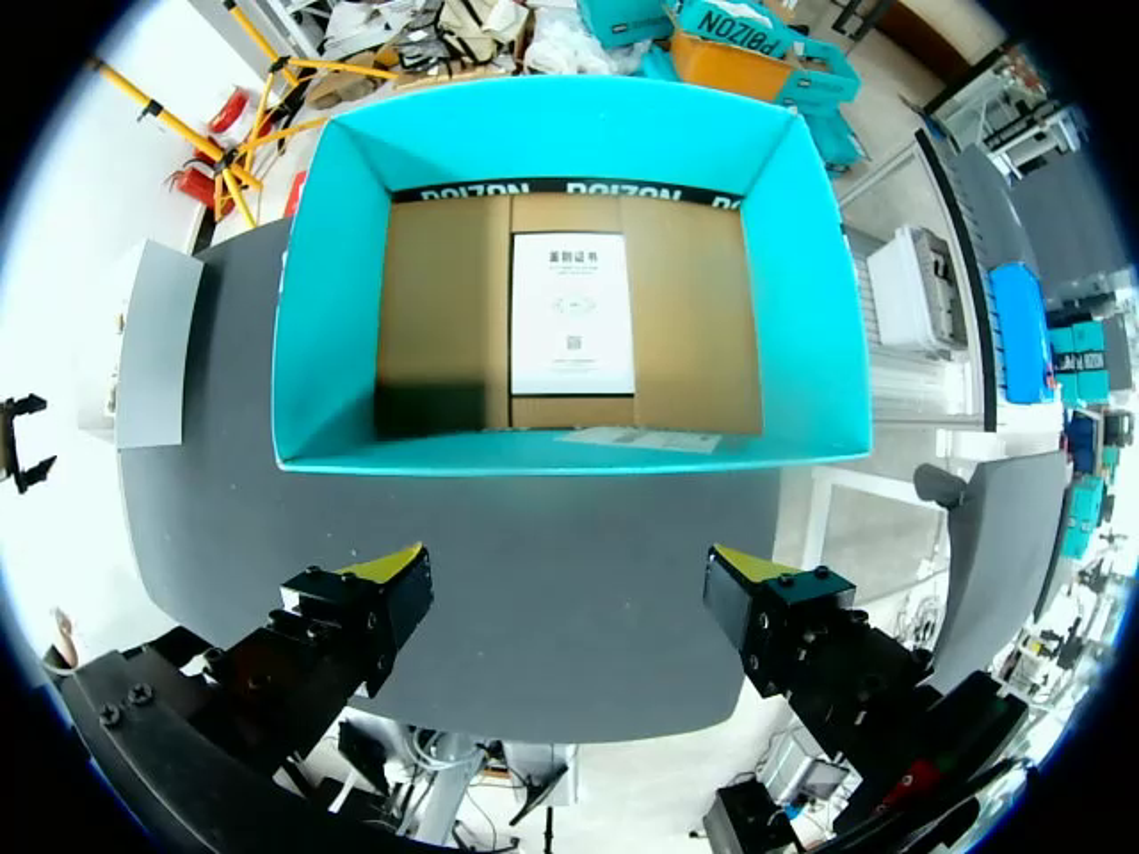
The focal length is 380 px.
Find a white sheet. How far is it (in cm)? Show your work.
Pixel: (572, 312)
Edges: (511, 314), (630, 314)
Span in the image = 630 - 511 = 119 px
Real span ≈ 11.3 cm
Depth = focal length * real span / span in the image = 380 * 11.3 / 119 = 36.1 cm
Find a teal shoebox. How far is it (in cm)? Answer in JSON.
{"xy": [323, 305], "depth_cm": 23.8}
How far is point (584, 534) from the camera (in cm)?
35.1
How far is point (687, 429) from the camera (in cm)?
34.6
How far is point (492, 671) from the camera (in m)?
0.35
